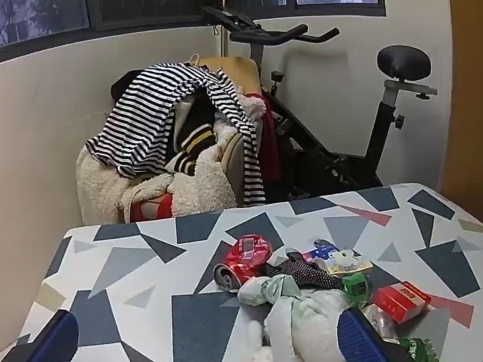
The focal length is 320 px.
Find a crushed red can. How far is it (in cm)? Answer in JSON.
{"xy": [246, 261], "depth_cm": 50.6}
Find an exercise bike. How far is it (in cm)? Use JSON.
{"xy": [312, 170], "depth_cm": 121.4}
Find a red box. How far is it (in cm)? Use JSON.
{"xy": [401, 301], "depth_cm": 36.2}
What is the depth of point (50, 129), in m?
1.020
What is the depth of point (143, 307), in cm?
50.0
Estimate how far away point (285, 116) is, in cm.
126.0
